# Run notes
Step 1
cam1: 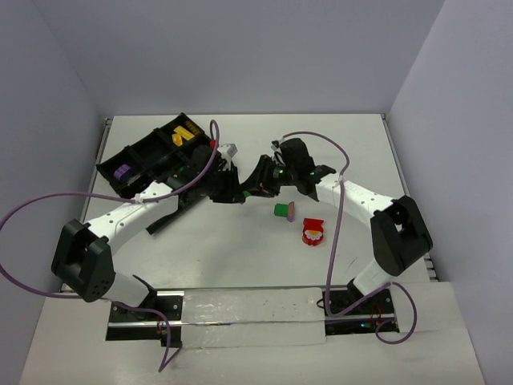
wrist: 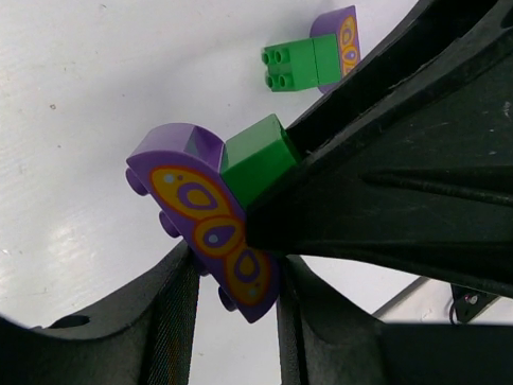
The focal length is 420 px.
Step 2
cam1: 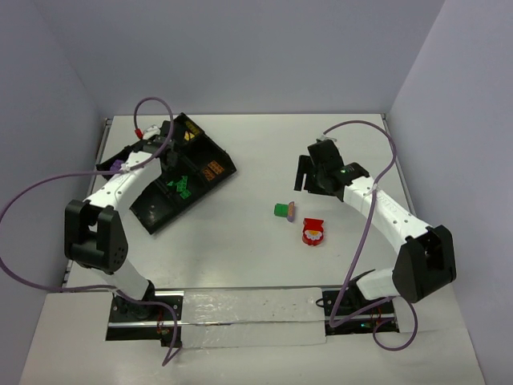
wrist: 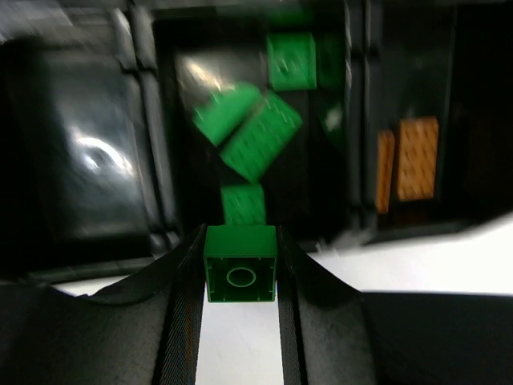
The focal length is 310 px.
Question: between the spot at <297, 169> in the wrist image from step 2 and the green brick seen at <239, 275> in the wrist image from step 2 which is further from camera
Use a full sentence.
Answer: The more distant is the spot at <297, 169> in the wrist image from step 2.

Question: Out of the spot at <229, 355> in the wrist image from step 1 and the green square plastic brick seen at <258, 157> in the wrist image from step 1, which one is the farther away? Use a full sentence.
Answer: I'd go with the green square plastic brick seen at <258, 157> in the wrist image from step 1.

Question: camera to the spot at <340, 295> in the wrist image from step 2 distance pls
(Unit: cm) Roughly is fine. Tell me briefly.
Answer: That's 7 centimetres.

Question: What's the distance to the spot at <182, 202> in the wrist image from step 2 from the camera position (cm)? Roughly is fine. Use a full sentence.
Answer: The camera is 20 centimetres from the spot at <182, 202> in the wrist image from step 2.

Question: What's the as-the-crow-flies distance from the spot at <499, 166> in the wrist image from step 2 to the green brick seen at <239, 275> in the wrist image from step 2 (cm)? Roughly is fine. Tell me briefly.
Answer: Best guess: 21 centimetres.

